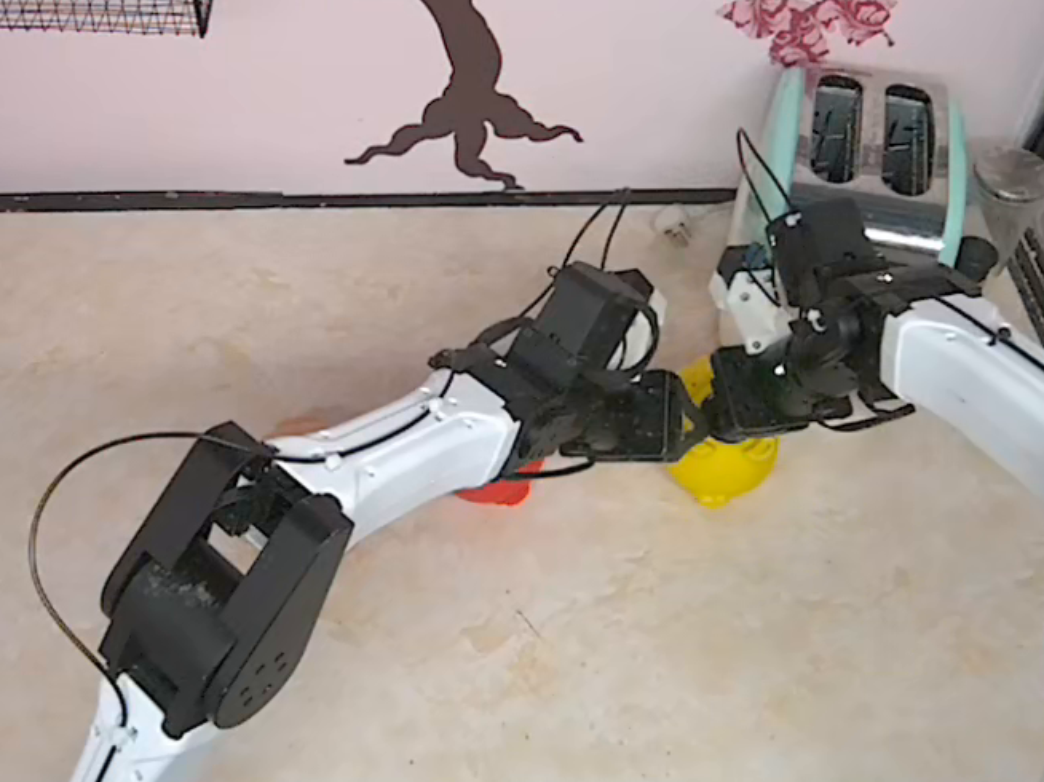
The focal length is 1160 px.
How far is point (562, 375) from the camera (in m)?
0.78
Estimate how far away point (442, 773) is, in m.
0.86
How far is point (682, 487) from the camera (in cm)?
100.4
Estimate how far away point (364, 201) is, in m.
1.24
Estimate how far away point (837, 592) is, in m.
0.95
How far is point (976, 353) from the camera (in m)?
0.63
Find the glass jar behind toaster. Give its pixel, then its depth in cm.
(1004, 189), 104.4 cm
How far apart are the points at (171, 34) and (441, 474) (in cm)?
43.1
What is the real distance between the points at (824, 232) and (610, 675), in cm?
38.6
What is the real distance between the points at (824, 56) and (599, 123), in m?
0.24
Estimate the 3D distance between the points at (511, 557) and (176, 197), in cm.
56.5
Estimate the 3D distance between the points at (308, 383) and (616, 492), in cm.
30.1
